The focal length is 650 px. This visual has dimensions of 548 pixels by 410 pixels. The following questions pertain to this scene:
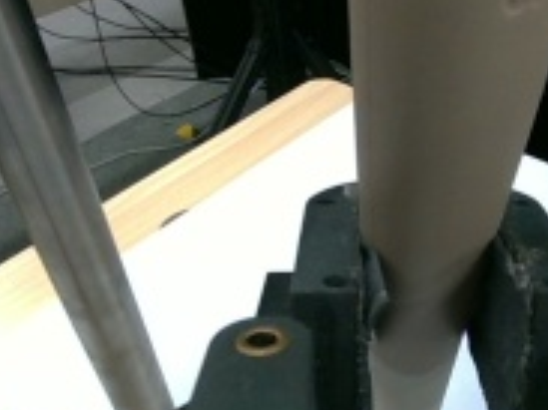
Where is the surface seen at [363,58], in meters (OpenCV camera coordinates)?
(0.010, -0.015, 0.067)

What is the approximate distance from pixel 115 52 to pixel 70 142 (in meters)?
2.173

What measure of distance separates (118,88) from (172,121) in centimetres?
28.9

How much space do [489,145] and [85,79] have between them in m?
2.168

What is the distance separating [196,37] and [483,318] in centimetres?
161.6

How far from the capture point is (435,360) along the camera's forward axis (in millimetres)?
108

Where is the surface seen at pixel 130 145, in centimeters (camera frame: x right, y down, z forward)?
(-37.6, -16.2, 180.0)

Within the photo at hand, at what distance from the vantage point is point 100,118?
1.918 metres

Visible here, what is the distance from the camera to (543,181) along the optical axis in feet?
1.638

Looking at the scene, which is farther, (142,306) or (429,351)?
(142,306)

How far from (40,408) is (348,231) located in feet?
1.156

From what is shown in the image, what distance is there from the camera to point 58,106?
15.1cm

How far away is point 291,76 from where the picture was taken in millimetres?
1640

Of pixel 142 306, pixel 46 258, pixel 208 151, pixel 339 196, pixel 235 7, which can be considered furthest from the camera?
pixel 235 7

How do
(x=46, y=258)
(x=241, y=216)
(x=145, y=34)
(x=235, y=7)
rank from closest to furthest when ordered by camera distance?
(x=46, y=258) → (x=241, y=216) → (x=235, y=7) → (x=145, y=34)

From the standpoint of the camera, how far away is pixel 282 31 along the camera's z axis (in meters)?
1.559

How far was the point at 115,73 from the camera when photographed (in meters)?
2.097

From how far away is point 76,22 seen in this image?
2272 millimetres

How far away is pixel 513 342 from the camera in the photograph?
0.256 ft

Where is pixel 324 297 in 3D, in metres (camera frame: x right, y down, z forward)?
(0.006, 0.011, 0.077)

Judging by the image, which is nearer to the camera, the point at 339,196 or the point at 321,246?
the point at 321,246

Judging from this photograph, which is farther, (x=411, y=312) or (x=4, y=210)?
(x=4, y=210)

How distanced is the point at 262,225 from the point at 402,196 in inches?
16.61
